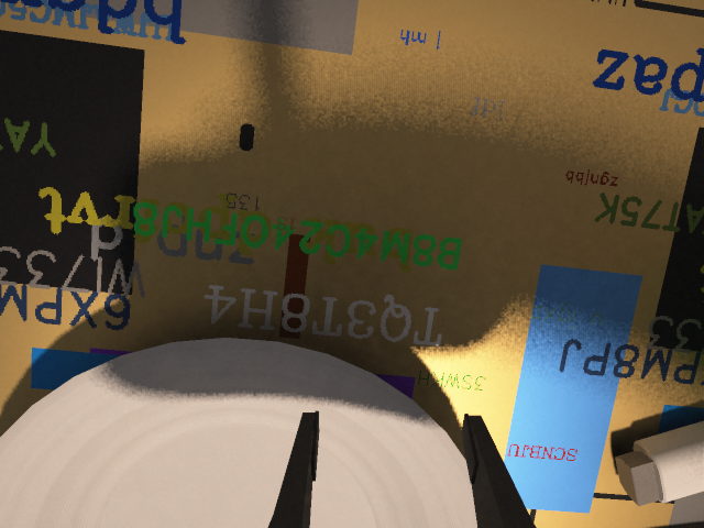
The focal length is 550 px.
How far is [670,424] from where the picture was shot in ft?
0.666

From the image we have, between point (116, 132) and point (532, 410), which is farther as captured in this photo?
point (532, 410)

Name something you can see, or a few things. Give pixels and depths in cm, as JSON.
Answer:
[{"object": "plug", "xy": [664, 465], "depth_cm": 18.7}]

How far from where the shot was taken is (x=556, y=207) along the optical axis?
0.605 feet

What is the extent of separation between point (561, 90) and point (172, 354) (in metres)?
0.146

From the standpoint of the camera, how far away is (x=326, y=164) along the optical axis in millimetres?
177

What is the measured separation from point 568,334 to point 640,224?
4.5 centimetres

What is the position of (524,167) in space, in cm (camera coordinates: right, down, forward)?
(5.7, -3.2, 18.1)

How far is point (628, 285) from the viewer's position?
19.1 cm

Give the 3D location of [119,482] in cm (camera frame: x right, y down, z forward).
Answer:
(-7.8, 7.3, 18.5)

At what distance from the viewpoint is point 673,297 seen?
0.194 m

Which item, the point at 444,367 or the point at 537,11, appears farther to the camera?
the point at 444,367

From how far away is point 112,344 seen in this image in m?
0.183

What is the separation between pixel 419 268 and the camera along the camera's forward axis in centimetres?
18.5

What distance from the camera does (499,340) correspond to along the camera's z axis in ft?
0.630

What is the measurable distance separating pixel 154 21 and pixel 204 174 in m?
0.047

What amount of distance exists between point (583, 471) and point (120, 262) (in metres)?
0.180
